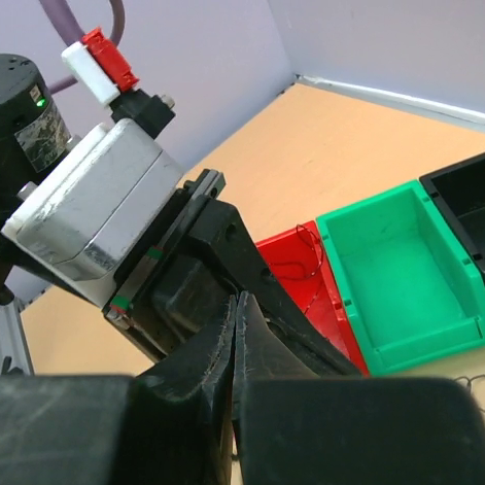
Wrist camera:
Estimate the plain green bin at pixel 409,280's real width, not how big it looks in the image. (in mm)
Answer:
118 millimetres
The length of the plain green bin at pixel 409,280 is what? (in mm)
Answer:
180 millimetres
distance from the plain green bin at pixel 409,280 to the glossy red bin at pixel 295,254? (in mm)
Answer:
134 millimetres
